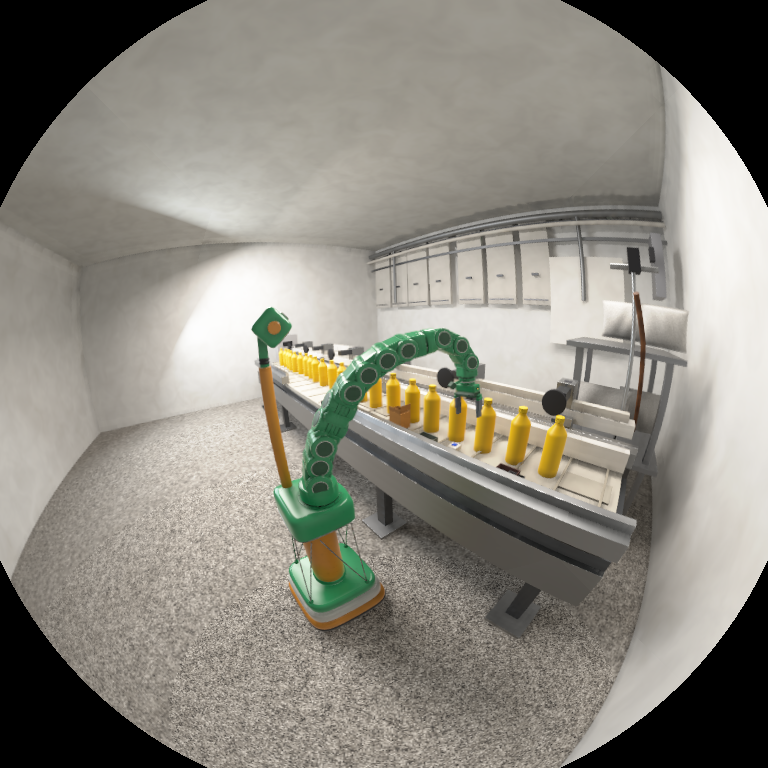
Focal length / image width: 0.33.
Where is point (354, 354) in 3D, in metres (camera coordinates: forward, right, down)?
(3.120, -0.365, -0.365)

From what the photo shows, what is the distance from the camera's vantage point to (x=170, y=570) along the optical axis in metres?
1.04

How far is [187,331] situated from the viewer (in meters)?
4.04

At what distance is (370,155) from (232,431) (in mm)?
4299

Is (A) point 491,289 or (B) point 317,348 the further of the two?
(A) point 491,289

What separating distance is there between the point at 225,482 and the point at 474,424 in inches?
100.95

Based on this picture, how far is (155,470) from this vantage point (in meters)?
2.23

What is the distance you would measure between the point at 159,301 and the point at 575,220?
7.42 meters

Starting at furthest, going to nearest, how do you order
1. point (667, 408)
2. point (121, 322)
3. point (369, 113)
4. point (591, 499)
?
point (121, 322)
point (667, 408)
point (369, 113)
point (591, 499)

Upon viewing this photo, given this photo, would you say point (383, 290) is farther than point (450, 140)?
Yes

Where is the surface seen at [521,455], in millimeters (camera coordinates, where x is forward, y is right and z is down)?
(1169, 723, 376)

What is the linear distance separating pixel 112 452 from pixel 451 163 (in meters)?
6.49

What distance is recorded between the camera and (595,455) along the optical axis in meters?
1.02

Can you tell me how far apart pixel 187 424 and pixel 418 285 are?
5.55 meters

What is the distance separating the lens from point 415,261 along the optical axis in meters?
5.23

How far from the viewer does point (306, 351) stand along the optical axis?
3.59m

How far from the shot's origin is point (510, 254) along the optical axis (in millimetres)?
3523

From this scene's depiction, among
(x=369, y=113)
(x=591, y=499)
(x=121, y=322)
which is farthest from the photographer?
(x=121, y=322)

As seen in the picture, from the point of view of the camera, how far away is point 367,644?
85.3 centimetres

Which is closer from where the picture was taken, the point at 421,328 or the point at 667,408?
the point at 667,408

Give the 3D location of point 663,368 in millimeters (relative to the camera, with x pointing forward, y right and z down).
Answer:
(1994, 3903, -216)

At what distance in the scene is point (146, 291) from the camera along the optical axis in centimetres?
326.3

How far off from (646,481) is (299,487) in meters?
3.47
